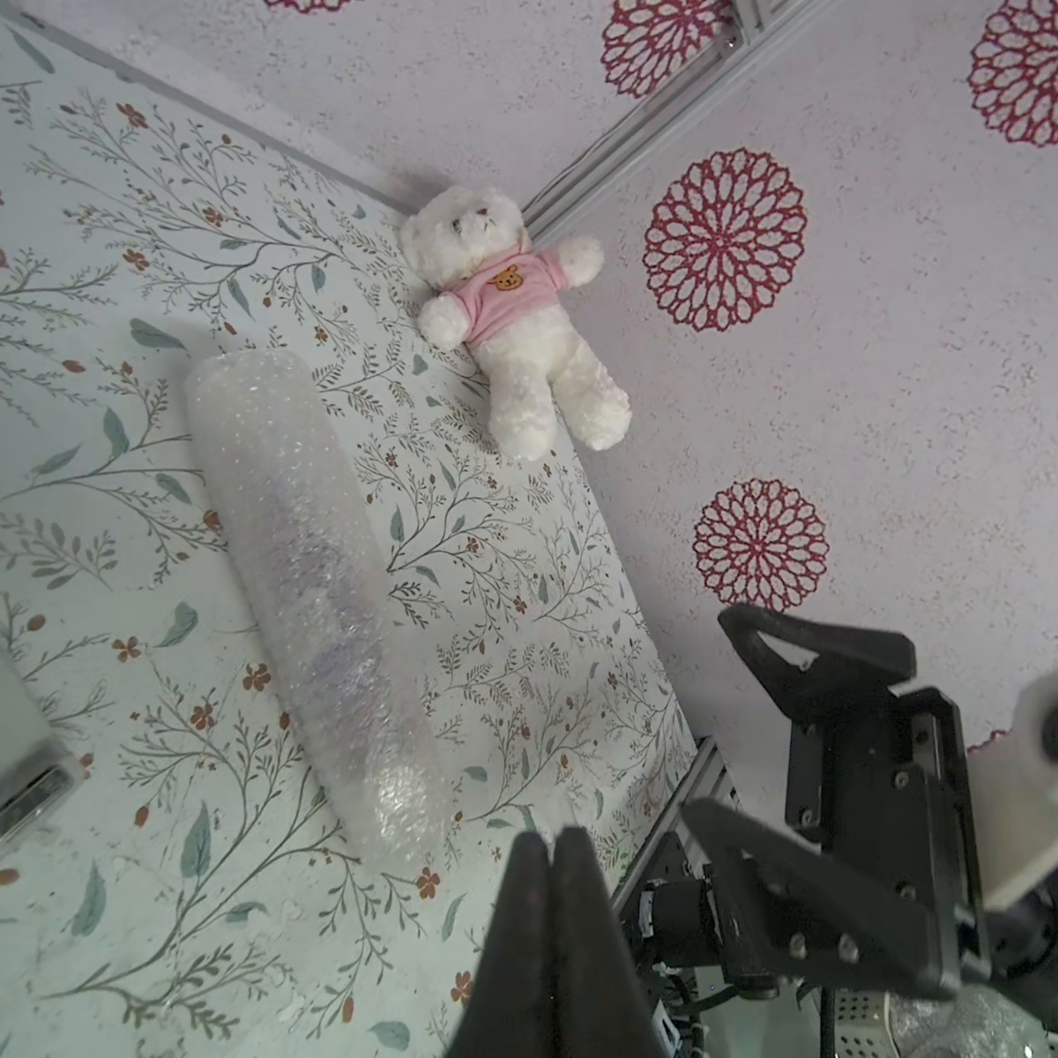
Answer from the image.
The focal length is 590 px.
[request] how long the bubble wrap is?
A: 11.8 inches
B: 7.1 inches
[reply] A
